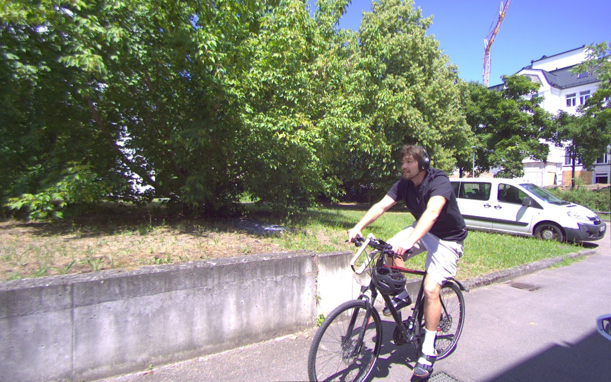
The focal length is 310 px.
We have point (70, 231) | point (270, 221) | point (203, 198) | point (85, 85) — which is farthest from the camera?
point (203, 198)

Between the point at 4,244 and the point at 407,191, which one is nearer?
the point at 407,191

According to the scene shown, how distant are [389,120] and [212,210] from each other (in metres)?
4.10

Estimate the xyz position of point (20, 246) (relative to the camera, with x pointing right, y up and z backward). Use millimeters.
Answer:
(-3046, -538, -3322)

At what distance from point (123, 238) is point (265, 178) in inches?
159

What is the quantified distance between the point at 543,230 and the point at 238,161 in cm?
858

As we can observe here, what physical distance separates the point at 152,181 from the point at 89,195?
1.88 metres

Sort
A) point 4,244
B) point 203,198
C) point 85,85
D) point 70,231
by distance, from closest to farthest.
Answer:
point 4,244 → point 70,231 → point 85,85 → point 203,198

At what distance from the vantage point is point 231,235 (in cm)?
438

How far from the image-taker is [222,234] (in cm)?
440

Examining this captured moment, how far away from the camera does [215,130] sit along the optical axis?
15.6 ft

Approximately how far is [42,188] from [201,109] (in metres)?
2.34

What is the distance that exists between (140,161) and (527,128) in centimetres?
2633

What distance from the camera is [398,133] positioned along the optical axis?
1787 centimetres

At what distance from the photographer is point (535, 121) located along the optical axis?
23379 millimetres

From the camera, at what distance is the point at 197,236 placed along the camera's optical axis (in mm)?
4160

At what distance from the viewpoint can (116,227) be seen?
476 centimetres

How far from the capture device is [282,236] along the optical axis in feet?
15.5

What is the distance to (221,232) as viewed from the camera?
4.64m

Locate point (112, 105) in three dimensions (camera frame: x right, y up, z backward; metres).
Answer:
(-3.75, 1.61, -6.01)

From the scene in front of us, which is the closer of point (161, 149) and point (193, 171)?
point (193, 171)

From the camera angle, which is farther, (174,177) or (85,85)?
(174,177)

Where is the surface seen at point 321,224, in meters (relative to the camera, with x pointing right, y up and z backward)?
(0.28, -0.62, -6.48)
